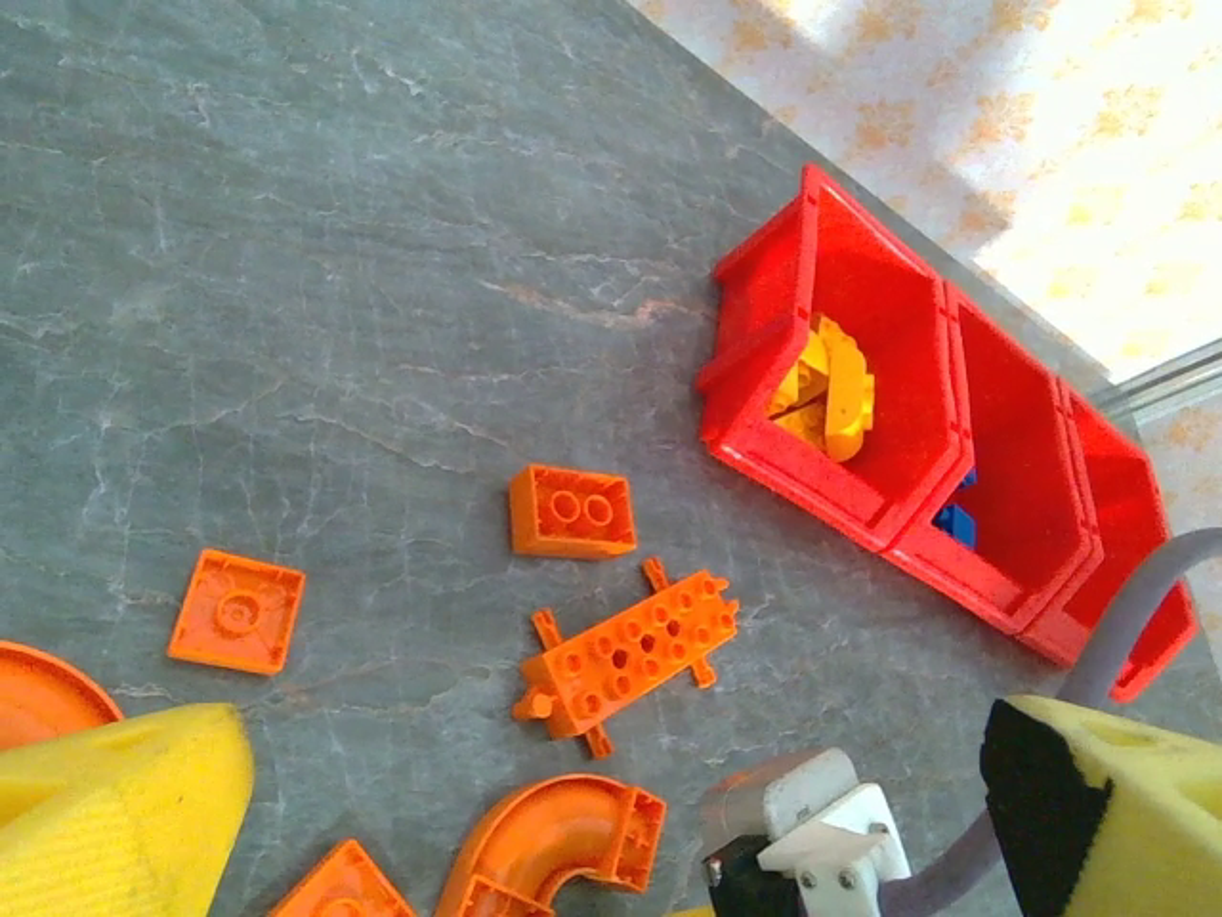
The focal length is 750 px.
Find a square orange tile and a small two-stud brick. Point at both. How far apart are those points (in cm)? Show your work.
Square orange tile: pixel (235, 612), depth: about 23.1 cm
Small two-stud brick: pixel (575, 512), depth: about 30.3 cm
Gap across the image: about 10.6 cm
Depth gap = 30.3 - 23.1 = 7.2 cm
Total distance = sqrt(gap across the image^2 + depth gap^2) = sqrt(10.6^2 + 7.2^2) = 12.8 cm
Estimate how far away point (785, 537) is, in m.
0.40
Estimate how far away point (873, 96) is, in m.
0.61
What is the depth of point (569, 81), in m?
0.46
